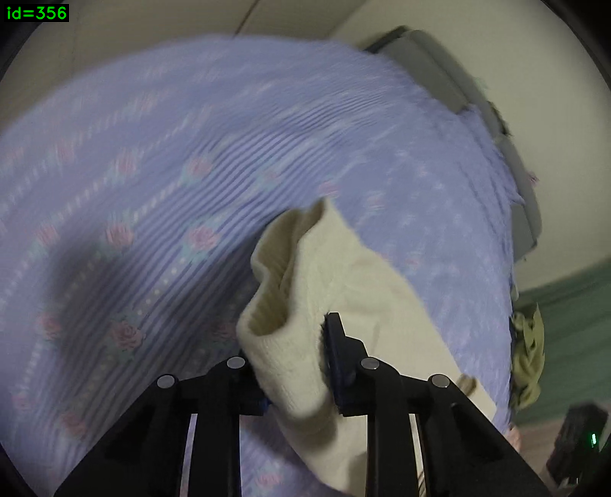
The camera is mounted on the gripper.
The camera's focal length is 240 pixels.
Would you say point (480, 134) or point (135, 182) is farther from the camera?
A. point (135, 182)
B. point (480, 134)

B

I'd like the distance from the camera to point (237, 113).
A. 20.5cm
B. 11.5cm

A

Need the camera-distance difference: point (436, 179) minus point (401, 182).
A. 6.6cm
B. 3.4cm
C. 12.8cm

C

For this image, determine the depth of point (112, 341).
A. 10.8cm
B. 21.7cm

A

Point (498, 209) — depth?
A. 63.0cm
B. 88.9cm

B

